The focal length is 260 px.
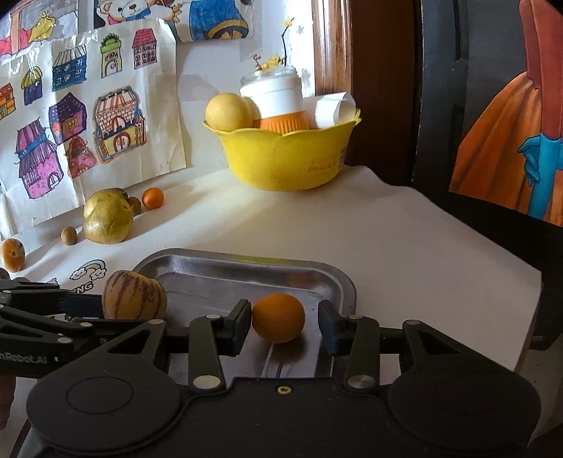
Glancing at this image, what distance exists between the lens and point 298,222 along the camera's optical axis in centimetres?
29.5

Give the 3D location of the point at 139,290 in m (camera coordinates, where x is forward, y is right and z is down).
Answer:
(0.164, -0.101, 0.033)

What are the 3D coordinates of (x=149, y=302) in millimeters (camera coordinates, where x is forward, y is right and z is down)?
(167, -95, 42)

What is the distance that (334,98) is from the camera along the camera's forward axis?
314 millimetres

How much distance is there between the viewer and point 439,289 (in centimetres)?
20.3

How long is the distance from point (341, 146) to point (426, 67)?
0.340 meters

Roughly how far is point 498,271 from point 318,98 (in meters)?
0.318

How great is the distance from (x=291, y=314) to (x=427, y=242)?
0.641 feet

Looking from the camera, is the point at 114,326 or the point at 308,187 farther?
the point at 308,187

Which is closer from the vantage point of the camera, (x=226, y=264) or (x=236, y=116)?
(x=226, y=264)

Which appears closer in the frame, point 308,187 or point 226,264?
point 226,264

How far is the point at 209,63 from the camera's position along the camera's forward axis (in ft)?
1.106

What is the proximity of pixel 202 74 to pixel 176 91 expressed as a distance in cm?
5.0

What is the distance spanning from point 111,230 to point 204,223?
117 millimetres

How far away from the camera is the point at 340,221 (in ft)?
0.962

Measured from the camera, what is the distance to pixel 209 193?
1.207 feet

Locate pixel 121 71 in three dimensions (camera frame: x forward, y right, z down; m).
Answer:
(0.260, -0.229, -0.242)

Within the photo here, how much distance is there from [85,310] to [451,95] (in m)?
0.669

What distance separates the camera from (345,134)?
298 mm

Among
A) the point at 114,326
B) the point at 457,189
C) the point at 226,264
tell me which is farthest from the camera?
the point at 457,189

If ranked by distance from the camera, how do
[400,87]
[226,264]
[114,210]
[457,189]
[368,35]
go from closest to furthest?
[226,264], [114,210], [368,35], [400,87], [457,189]

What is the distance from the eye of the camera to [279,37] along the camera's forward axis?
1.165 ft

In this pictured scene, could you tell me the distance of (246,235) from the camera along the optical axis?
0.925ft
